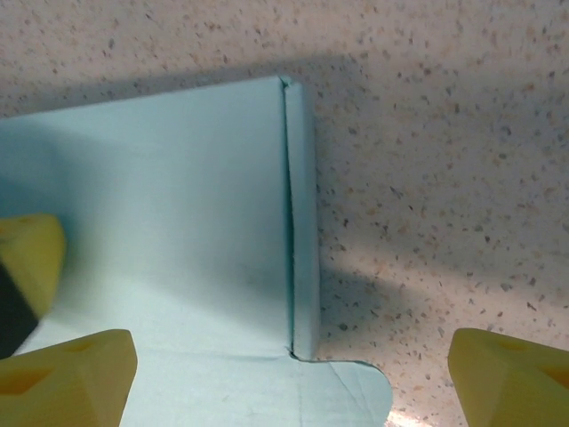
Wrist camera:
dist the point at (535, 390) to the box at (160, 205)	129 millimeters
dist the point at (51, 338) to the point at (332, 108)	172 millimeters
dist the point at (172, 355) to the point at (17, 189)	104 millimeters
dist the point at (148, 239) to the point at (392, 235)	105 millimeters
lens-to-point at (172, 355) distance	151 millimeters
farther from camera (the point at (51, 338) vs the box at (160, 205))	The point at (51, 338)
